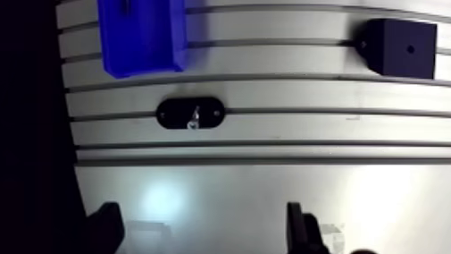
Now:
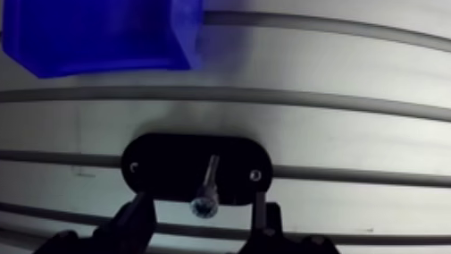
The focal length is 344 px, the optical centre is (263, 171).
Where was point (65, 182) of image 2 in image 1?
[126, 127]
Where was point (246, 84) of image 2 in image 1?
[210, 73]
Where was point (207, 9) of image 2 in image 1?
[189, 41]
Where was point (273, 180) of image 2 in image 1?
[225, 115]
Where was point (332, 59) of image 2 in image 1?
[248, 57]
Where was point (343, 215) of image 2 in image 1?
[263, 130]
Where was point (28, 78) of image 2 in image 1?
[102, 77]
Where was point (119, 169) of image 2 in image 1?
[155, 117]
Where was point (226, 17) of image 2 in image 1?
[198, 43]
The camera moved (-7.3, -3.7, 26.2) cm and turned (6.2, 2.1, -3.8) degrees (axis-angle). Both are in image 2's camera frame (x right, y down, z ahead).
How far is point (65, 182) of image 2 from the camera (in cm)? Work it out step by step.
Same point in image 1: (126, 127)
Lens distortion: too large to triangulate
Depth ≈ 23.7 cm
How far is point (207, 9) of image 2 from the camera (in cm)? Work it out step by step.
Same point in image 1: (189, 41)
Lens distortion: too large to triangulate
Depth ≈ 19.9 cm
